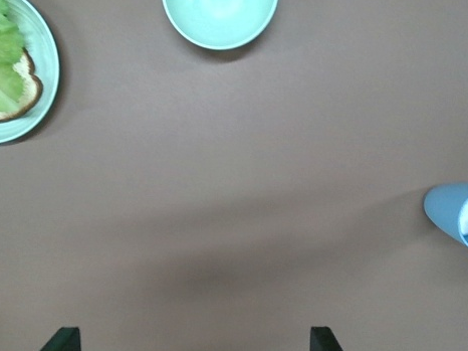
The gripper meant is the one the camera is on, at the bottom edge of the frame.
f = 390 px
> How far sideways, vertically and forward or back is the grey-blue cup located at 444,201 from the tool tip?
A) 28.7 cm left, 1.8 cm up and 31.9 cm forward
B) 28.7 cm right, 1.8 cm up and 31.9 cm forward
B)
